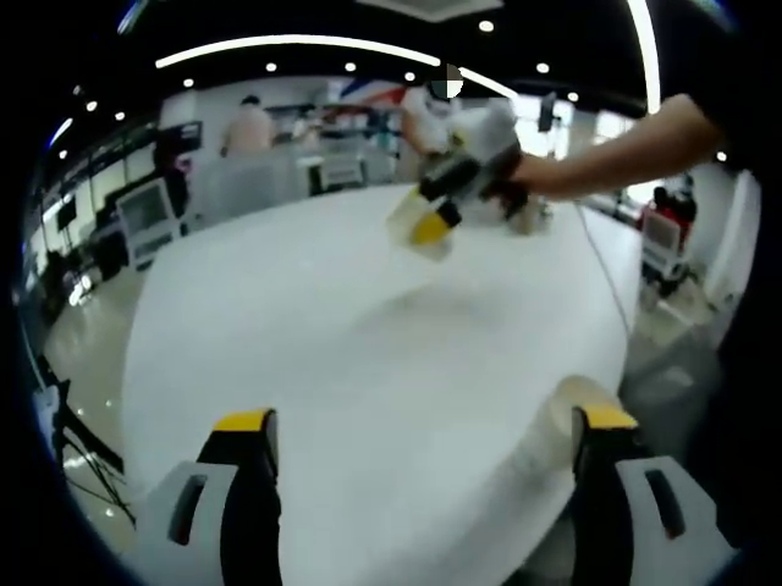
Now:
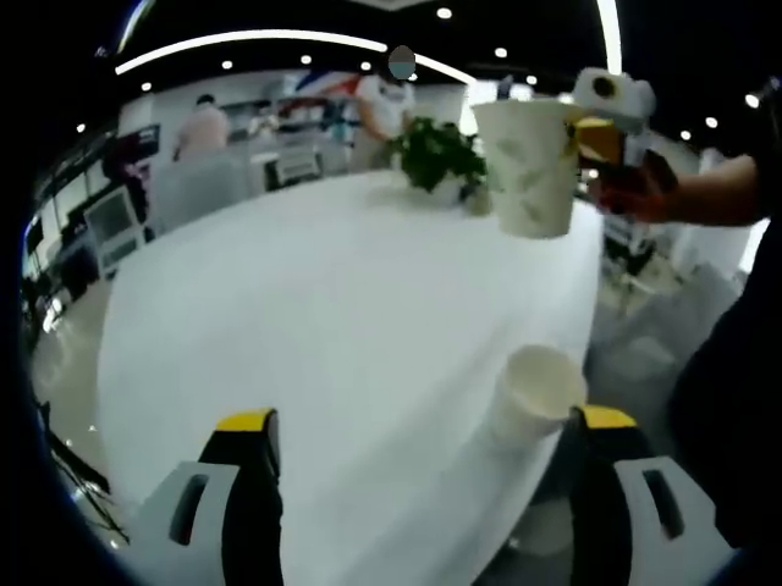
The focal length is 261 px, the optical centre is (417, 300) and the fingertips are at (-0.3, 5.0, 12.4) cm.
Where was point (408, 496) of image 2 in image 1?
[429, 508]
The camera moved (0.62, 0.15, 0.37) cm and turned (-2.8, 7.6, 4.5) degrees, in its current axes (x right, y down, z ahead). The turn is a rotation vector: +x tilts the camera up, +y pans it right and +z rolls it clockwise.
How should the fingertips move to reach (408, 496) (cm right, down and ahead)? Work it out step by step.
In image 1: (429, 508)
Lens distortion: too large to triangulate
Estimated depth ≈ 19.1 cm
Right of the camera ≈ -0.8 cm
Down from the camera ≈ 18.1 cm
Offset = (right, down, depth) - fingertips = (-0.8, 18.1, 19.1) - (-0.3, 5.0, 12.4) = (-0.5, 13.1, 6.7) cm
Is that point where the fingertips would close? no
